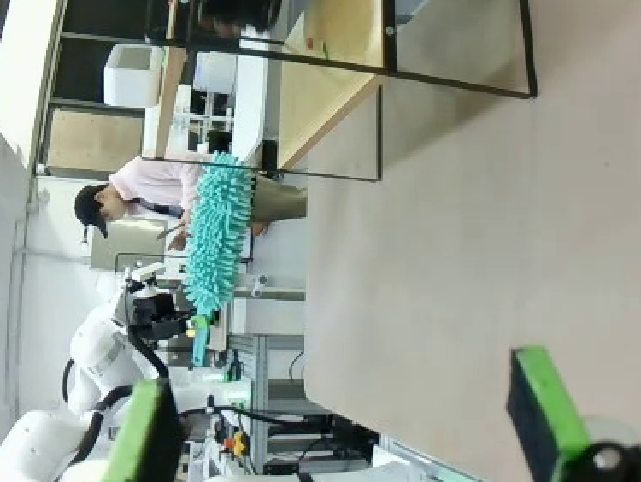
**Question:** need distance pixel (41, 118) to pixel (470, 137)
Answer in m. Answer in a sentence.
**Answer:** Between pixel (41, 118) and pixel (470, 137), the distance is 5.80 m.

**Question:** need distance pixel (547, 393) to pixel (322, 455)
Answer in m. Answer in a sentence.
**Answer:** Between pixel (547, 393) and pixel (322, 455), the distance is 2.70 m.

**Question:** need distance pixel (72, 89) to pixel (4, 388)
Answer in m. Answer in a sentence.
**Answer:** Between pixel (72, 89) and pixel (4, 388), the distance is 2.99 m.

